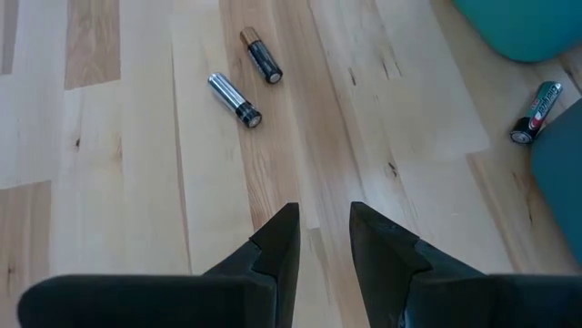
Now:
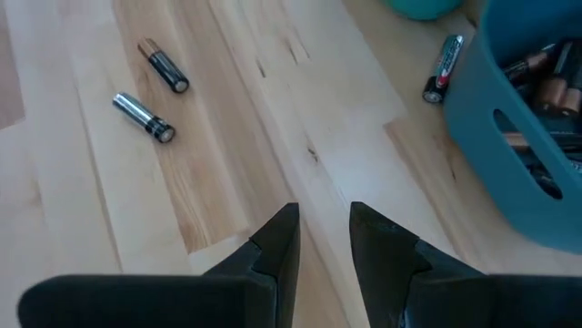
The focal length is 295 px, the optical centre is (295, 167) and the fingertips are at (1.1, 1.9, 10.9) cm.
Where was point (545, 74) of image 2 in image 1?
out of view
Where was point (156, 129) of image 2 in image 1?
[247, 114]
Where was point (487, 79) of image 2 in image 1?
out of view
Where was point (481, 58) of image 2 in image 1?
out of view
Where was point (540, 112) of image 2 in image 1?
out of view
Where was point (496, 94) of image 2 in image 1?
out of view
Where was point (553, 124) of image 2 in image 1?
out of view
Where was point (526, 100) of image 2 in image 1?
out of view
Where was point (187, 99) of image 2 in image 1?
[277, 91]
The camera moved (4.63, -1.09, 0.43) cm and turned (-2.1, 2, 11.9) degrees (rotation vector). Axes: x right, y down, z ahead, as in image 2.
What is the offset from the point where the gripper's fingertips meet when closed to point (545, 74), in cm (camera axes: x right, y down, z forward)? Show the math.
Match in image 1: out of view, so can't triangulate
Depth by eye: about 19.5 cm
Right of the camera: about 16.7 cm
Down from the camera: about -6.2 cm
Offset = (right, down, depth) - fingertips = (16.7, -6.2, 19.5) - (1.1, 1.9, 10.9) = (15.6, -8.1, 8.6) cm
Would the fingertips close on that exact spot? no
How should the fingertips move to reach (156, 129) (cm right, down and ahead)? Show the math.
Match in image 1: (247, 114)
Lens distortion: small
Without the rotation = (247, 114) rotated by (2.1, -2, -11.9) degrees = (225, 115)
Parallax in x = 225 - 156 = 69 px
Pixels from centre = 225 - 295 = -70 px
Depth = (focal length * move right - pixels from centre * move ahead) / parallax = (295 * 4.63 - (-70) * 0.43) / 69 = (1365.85 - (-30.1)) / 69 = 1395.95 / 69 = 20.2 cm
Right of the camera = (x - centre x) * depth / focal length = (156 - 295) * 20.2 / 295 = -9.5 cm
Down from the camera = (y - centre y) * depth / focal length = (129 - 167) * 20.2 / 295 = -2.6 cm
Offset = (right, down, depth) - fingertips = (-9.5, -2.6, 20.2) - (1.1, 1.9, 10.9) = (-10.6, -4.5, 9.3) cm
Would the fingertips close on that exact spot? no
